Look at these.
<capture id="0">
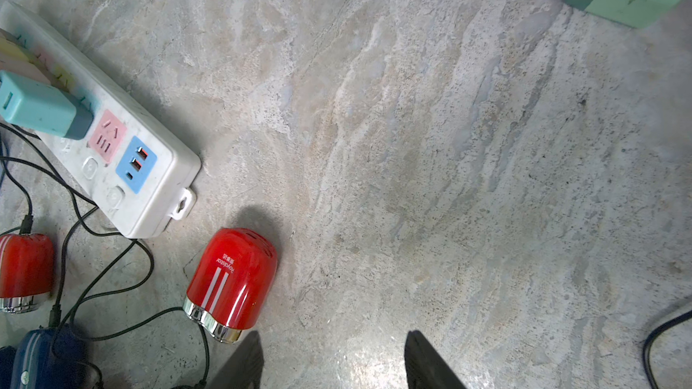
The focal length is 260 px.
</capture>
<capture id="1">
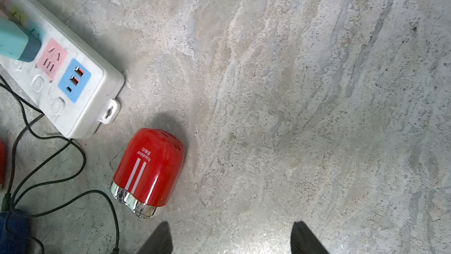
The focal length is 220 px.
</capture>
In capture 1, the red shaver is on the left.
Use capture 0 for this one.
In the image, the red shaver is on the left.
